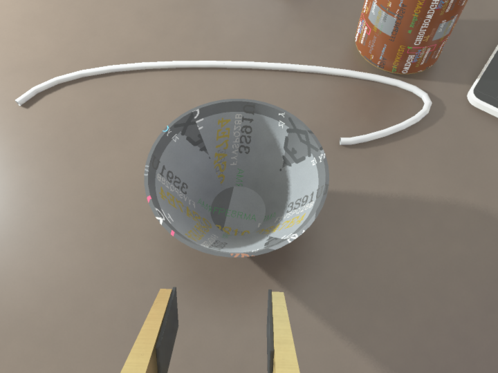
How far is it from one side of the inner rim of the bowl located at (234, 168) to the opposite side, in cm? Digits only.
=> 10.5
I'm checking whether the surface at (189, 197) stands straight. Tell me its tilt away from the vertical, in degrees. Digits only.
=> 33
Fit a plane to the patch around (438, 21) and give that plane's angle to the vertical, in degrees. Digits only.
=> 0
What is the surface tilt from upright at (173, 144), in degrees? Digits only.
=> 28
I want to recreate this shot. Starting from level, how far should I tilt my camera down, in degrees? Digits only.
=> 61
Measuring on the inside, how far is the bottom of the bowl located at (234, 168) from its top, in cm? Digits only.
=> 5.4
